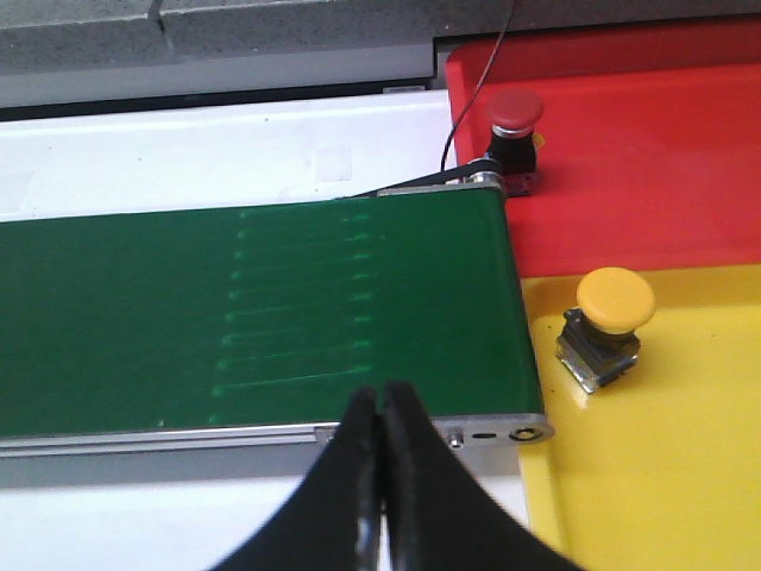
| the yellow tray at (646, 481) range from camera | 31.5 cm |
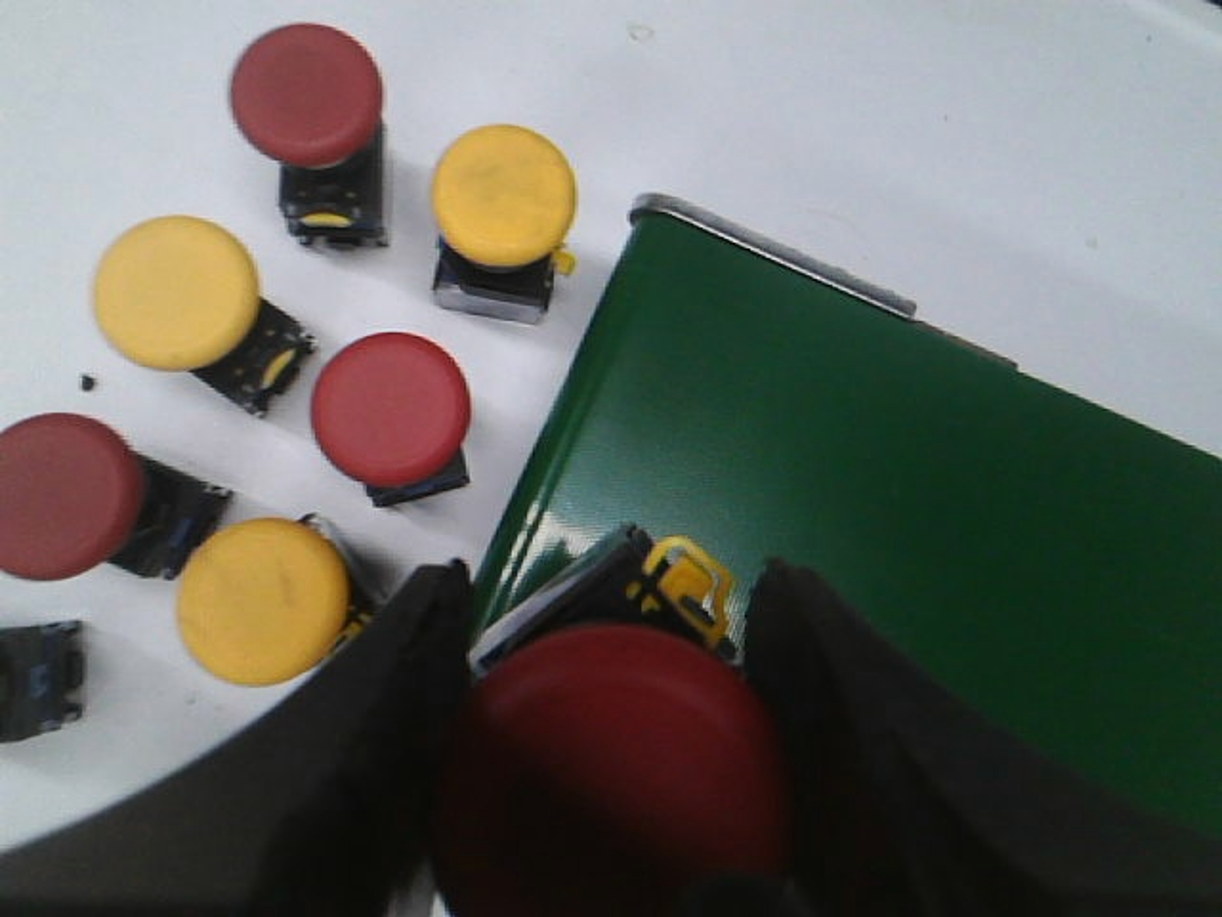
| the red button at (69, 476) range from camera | 21.7 cm |
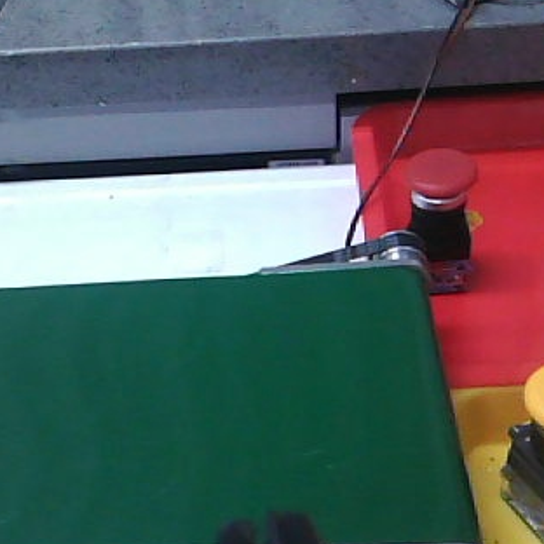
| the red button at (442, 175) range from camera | 43.8 cm |
